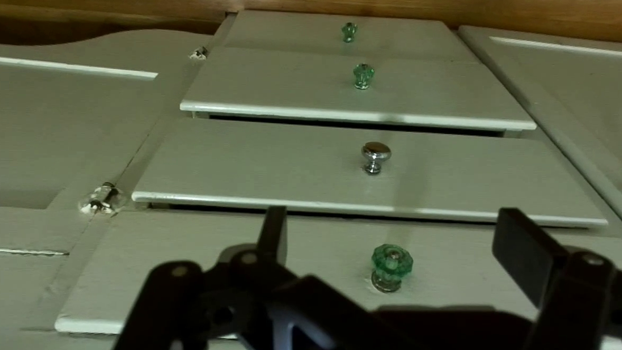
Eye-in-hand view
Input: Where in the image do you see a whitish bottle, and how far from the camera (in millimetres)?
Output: No whitish bottle in view, so I can't say.
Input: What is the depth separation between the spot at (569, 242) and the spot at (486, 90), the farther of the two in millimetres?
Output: Approximately 223 mm
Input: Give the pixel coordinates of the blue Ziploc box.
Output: I can't tell, because I don't see any blue Ziploc box.
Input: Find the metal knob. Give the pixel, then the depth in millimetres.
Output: (375, 155), 385 mm
